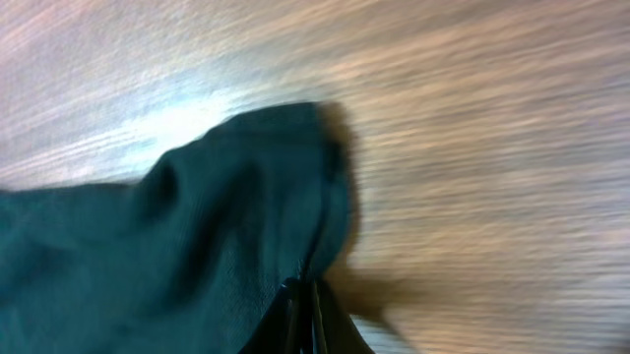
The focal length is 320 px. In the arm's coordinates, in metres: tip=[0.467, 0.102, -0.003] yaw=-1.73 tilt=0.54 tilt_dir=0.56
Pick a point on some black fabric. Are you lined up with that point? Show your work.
Black fabric: pixel (148, 265)
Going straight down, the gripper lands at: (319, 285)
Offset right in the image ≈ -0.074 m
Offset up in the image ≈ -0.003 m
Image right, in the arm's axes = (cos(yaw), sin(yaw)) = (cos(-1.73), sin(-1.73)) = (-0.159, -0.987)
Image up, in the arm's axes = (-sin(yaw), cos(yaw)) = (0.987, -0.159)
Move = offset right × image right + offset up × image up = -0.074 × (-0.159, -0.987) + (-0.003) × (0.987, -0.159) = (0.009, 0.074) m
New position = tip + move = (0.467, 0.102) + (0.009, 0.074) = (0.476, 0.176) m
Length of the move = √(0.009² + 0.074²) = 0.075 m
Lined up (within 0.02 m)? 0.075 ≥ 0.02, so no
